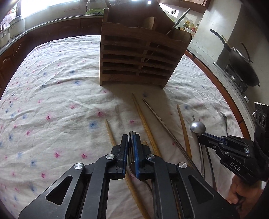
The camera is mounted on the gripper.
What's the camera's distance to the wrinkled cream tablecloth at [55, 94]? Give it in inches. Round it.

The depth is 6 inches.

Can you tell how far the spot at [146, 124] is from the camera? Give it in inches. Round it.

Close to 6 inches.

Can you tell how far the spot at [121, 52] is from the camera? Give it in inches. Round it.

Roughly 5 inches from the viewpoint.

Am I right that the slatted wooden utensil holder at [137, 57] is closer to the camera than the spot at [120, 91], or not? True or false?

true

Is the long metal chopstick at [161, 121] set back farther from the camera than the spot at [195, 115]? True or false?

false

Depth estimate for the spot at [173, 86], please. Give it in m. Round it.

Maybe 0.24 meters.

